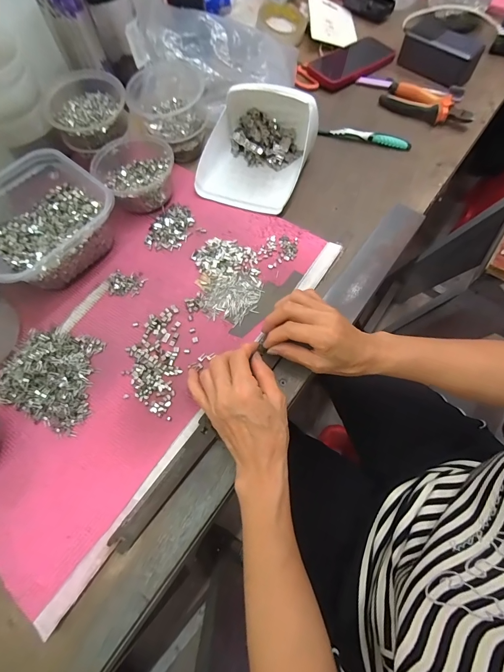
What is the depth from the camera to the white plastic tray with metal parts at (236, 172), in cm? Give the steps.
Opposite edges: (283, 86), (231, 206)
Physical size parallel to the image plane ≈ 19.5 cm
Apparent size = sqrt((283 - 231)^2 + (206 - 86)^2) = 131 px
Focal length ≈ 320 px
Distance = focal length * physical size / apparent size = 320 * 19.5 / 131 = 47.6 cm
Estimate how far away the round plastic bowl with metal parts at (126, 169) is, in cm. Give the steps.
Opposite edges: (89, 168), (173, 168)
Physical size parallel to the image plane ≈ 12.6 cm
Apparent size = 173 - 89 = 84 px
Distance = focal length * physical size / apparent size = 320 * 12.6 / 84 = 48.0 cm
